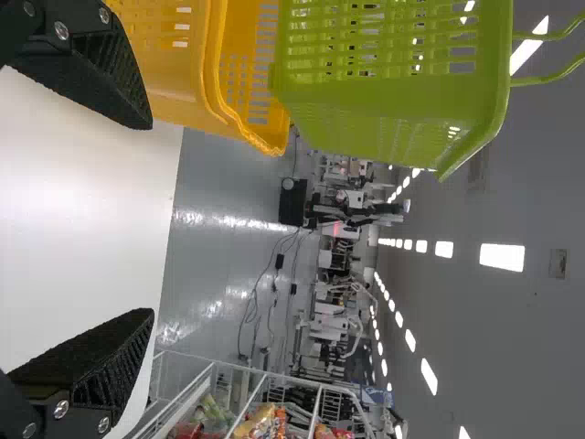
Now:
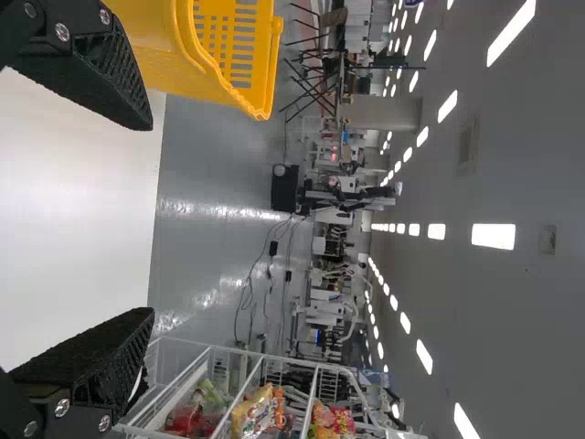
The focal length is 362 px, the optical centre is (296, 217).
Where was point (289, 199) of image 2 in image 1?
[297, 213]
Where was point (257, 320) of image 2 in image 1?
[260, 334]
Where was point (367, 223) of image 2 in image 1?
[374, 237]
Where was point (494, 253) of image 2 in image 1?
[503, 275]
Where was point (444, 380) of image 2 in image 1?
[448, 403]
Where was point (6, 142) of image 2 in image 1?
[31, 179]
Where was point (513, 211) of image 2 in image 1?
[522, 234]
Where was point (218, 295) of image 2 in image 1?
[223, 308]
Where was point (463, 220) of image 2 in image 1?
[472, 240]
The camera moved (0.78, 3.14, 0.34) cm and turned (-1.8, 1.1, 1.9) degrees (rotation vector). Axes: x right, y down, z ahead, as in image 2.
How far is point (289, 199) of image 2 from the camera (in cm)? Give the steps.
Match in image 1: (297, 213)
Lens distortion: small
Corrected for the turn = (297, 213) rotated by (1.8, -1.1, -1.9) degrees = (290, 202)
Parallax in y = 202 - 199 = 3 px, too small to triangulate
Depth by eye: about 449.5 cm
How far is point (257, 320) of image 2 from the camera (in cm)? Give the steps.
Match in image 1: (260, 334)
Lens distortion: small
Corrected for the turn = (260, 334) rotated by (1.8, -1.1, -1.9) degrees = (257, 323)
Parallax in y = 323 - 320 = 3 px, too small to triangulate
Depth by eye: about 442.9 cm
